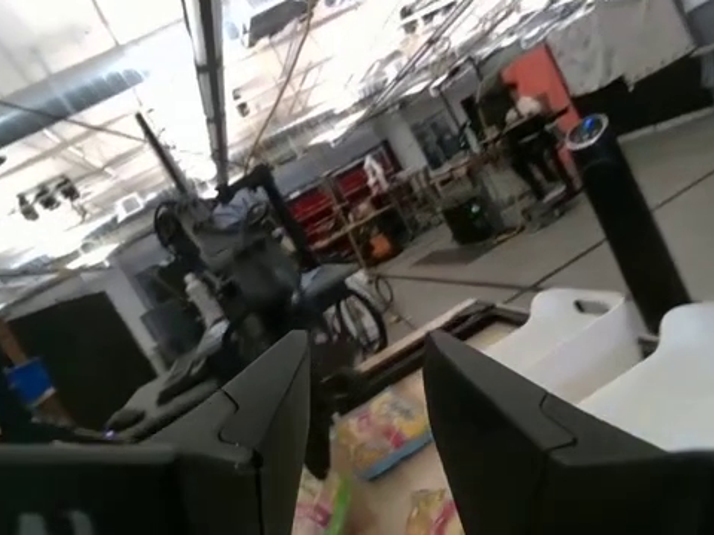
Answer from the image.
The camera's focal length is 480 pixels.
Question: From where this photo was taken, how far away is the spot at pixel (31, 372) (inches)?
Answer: Close to 108.2 inches.

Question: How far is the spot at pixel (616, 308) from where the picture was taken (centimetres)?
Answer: Approximately 49.3 centimetres.

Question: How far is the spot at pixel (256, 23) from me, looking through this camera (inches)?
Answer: The spot at pixel (256, 23) sits about 158.8 inches away.

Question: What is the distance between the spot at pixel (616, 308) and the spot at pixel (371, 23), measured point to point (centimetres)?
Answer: Best guess: 555.0 centimetres.

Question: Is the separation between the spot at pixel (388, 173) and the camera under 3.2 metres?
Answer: No.

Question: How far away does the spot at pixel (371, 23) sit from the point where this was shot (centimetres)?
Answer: The depth is 531.8 centimetres.

